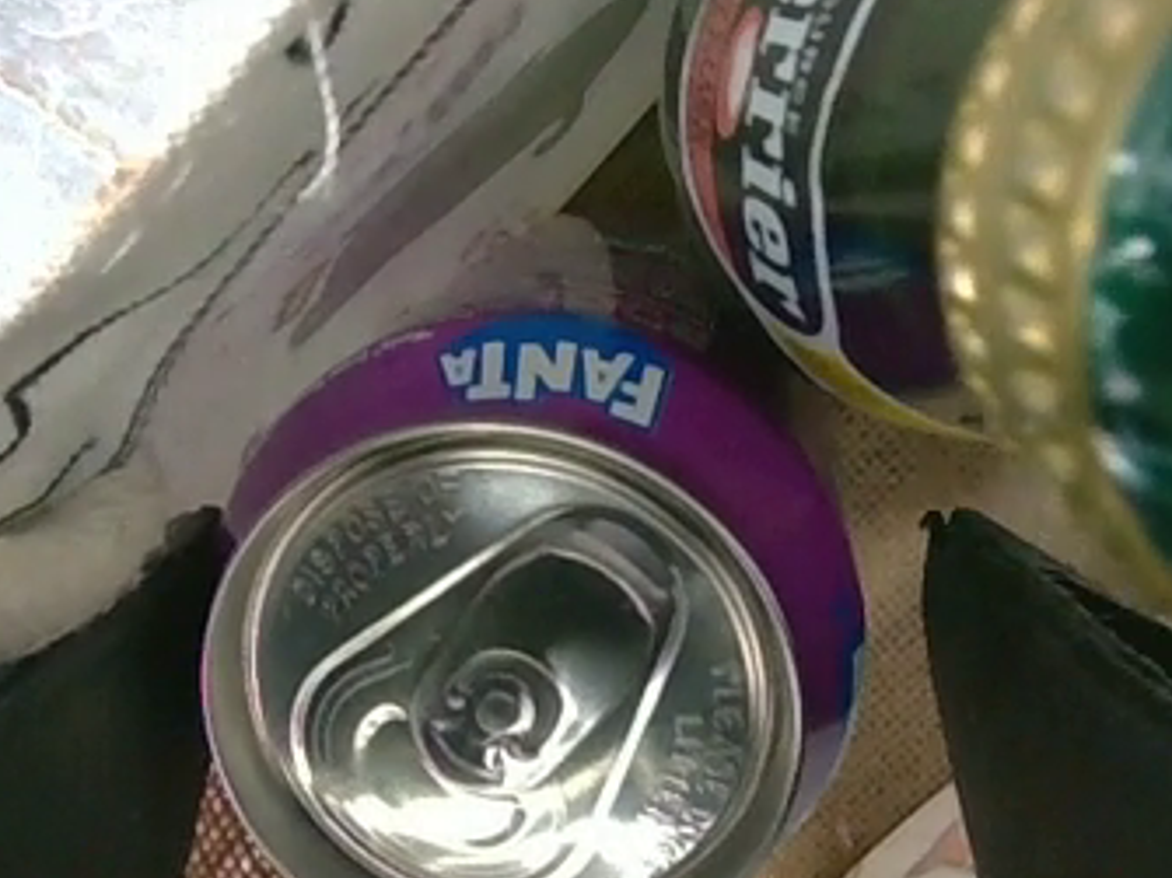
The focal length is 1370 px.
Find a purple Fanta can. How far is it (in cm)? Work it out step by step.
Position in the image: (533, 659)
Edge pixels: (268, 846), (789, 434)
Size in pixels = √((789 - 268)² + (846 - 434)²) = 664 px
Physical size ≈ 5.8 cm
Depth = focal length · physical size / size in pixels = 1370 · 5.8 / 664 = 12.0 cm
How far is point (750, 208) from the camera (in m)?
0.10
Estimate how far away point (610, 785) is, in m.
0.12
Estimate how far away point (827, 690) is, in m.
0.12
